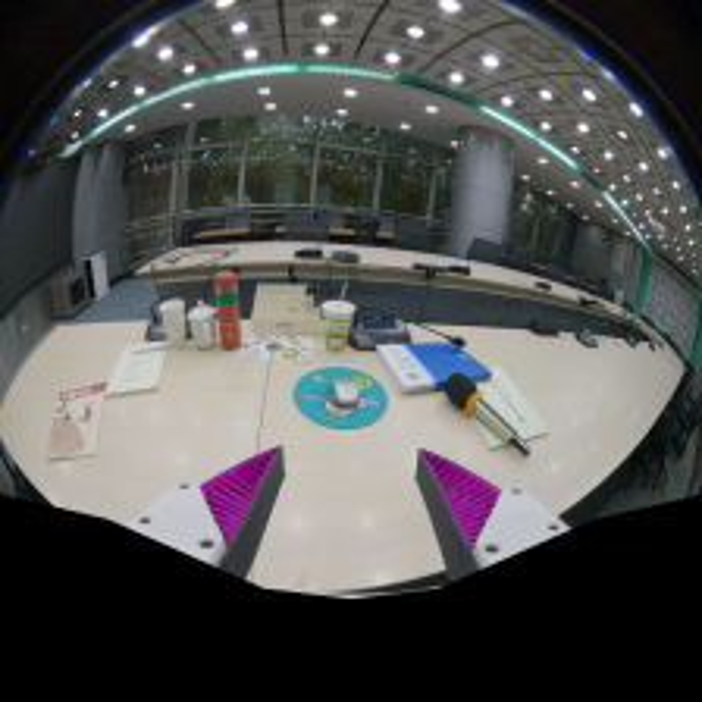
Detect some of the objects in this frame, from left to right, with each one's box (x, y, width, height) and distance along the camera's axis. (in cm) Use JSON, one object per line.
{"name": "white bottle", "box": [160, 298, 25, 53], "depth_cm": 64.5}
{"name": "white bottle", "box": [188, 301, 28, 50], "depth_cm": 67.8}
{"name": "red cylindrical bottle", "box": [213, 273, 28, 78], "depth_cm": 66.4}
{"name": "colorful sticker sheet", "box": [241, 335, 72, 29], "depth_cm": 79.4}
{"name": "beige cardboard box", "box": [251, 285, 69, 50], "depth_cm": 87.4}
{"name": "teal round mouse pad", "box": [295, 367, 94, 62], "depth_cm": 62.9}
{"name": "green and white cup", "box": [323, 301, 34, 50], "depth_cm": 72.8}
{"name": "white computer mouse", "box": [332, 379, 28, 28], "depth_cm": 59.6}
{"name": "blue and white book", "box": [376, 342, 116, 50], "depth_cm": 73.7}
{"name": "black microphone", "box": [445, 373, 85, 85], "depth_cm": 58.7}
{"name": "pale green booklet", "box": [476, 367, 72, 81], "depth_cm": 66.4}

